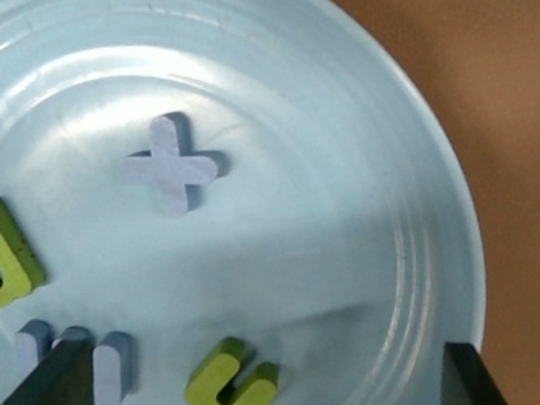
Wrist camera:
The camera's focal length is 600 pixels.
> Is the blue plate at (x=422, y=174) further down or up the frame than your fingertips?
Up.
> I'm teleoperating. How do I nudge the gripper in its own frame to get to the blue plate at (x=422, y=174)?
Right 0.042 metres; up 0.056 metres; back 0.001 metres.
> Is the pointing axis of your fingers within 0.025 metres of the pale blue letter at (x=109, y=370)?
No.
